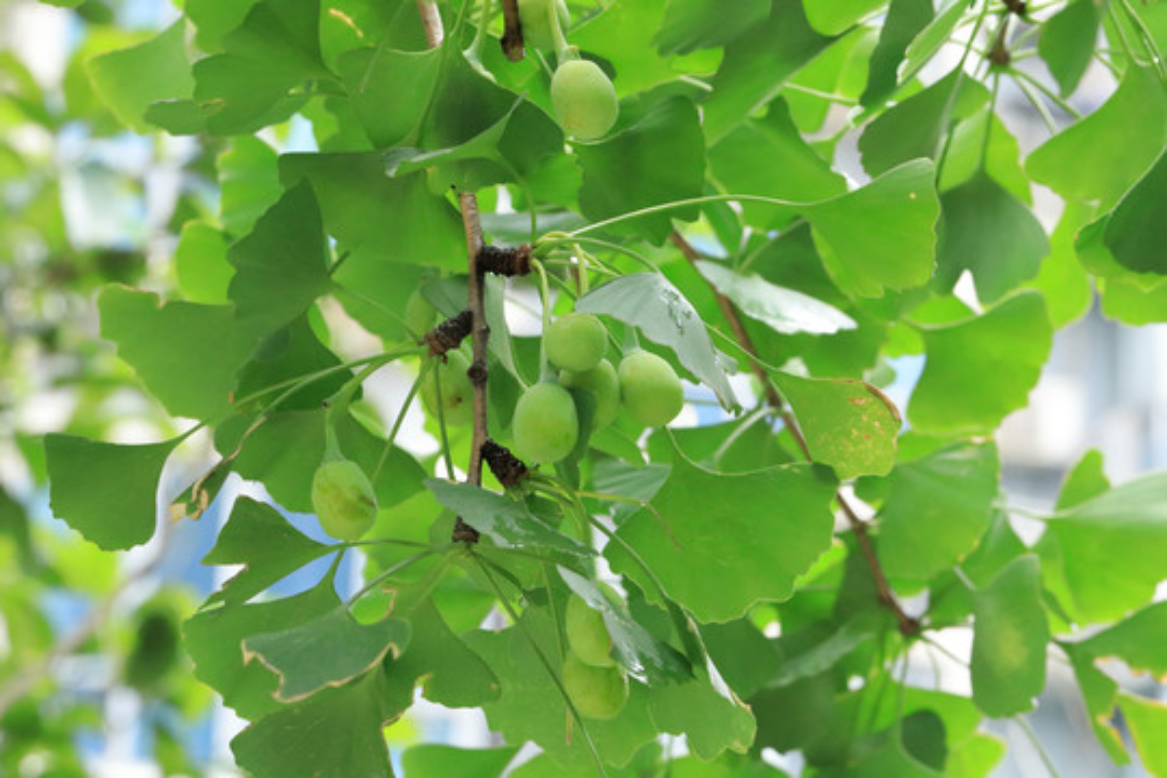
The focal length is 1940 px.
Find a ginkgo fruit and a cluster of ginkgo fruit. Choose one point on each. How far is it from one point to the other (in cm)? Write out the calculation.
Ginkgo fruit: at (342, 500), depth: about 55.6 cm
Cluster of ginkgo fruit: at (554, 396), depth: about 52.9 cm
Gap in the image plane: about 6.8 cm
Depth gap = 55.6 - 52.9 = 2.7 cm
Distance = sqrt(gap in the image plane^2 + depth gap^2) = sqrt(6.8^2 + 2.7^2) = 7.3 cm
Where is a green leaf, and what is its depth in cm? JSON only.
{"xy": [729, 537], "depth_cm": 61.2}
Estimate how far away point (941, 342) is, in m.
0.795
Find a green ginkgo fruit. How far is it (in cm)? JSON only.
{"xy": [545, 424], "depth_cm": 52.5}
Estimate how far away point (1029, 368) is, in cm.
77.9
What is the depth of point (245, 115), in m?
0.615
